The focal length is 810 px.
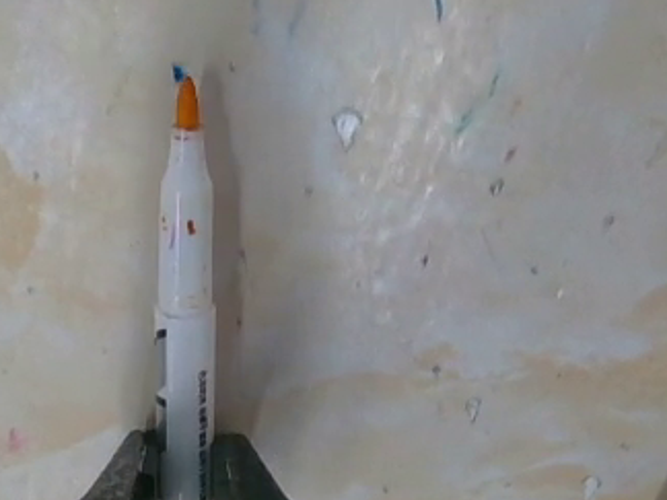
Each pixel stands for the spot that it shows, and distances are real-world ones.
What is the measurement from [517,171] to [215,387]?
62 millimetres

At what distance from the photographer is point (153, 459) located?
5.00 inches

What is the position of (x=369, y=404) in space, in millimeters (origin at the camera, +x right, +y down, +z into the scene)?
(6, 28, 146)

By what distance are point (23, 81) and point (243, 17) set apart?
0.034 metres

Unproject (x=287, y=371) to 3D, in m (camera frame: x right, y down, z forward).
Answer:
(-0.008, 0.021, 0.141)

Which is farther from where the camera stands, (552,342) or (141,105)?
(552,342)

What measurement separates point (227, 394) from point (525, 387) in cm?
5.3

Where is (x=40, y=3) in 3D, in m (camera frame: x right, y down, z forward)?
(-0.042, -0.036, 0.115)

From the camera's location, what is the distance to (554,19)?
0.407 feet

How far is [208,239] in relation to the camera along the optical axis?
0.414ft

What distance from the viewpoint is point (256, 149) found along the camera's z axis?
0.126 m

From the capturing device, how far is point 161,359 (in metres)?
0.131

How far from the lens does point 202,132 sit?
0.403 ft

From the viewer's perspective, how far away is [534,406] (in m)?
0.149

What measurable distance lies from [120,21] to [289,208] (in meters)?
0.038

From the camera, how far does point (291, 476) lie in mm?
150

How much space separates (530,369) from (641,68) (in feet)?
0.168

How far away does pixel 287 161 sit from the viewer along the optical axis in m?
0.128

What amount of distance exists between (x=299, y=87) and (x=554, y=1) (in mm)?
37

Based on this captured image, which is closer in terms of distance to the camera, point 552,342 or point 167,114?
point 167,114
